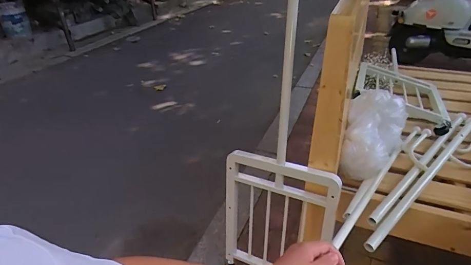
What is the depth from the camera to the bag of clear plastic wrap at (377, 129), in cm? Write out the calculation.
Edges: (379, 89), (362, 180)
Physical span across the view ≈ 30.2 cm
Span in pixels = √((379 − 362)² + (180 − 89)²) = 93 px
Focal length ≈ 310 px
Distance from the camera = focal length × physical span ÷ span in pixels = 310 × 30.2 ÷ 93 = 100.7 cm
